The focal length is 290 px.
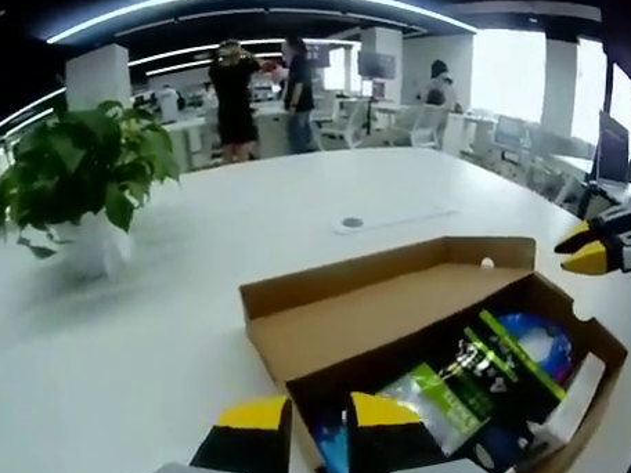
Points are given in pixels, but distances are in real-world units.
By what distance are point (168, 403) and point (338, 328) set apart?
18.9 centimetres

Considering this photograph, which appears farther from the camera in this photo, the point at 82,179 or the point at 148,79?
the point at 148,79

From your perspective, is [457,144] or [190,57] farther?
[190,57]

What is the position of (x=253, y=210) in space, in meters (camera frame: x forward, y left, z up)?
(0.617, 0.131, 0.056)

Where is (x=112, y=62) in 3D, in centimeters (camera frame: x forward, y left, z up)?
(348.6, 347.8, 314.0)

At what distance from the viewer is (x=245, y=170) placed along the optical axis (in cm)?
90.5

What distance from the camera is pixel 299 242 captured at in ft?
1.626

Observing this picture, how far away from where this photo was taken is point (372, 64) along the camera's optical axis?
3352 millimetres

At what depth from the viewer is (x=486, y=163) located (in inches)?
159.50

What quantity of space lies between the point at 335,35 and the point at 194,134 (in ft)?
16.172

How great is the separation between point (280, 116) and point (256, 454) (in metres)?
3.194

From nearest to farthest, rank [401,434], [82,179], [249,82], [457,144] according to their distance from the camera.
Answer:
[401,434]
[82,179]
[249,82]
[457,144]

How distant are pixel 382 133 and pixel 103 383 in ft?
11.286

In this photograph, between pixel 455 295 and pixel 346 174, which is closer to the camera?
pixel 455 295

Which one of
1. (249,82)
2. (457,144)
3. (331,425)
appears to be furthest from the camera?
(457,144)

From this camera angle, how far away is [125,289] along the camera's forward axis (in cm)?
38.9

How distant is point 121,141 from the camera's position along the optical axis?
371mm

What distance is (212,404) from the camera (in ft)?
0.766

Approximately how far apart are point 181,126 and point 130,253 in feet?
9.233

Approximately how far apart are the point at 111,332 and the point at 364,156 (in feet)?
3.080

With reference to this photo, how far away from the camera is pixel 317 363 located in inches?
7.22

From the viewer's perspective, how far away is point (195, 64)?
5.298 meters

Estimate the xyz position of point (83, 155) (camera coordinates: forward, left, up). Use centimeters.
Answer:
(28.0, 29.8, 11.5)
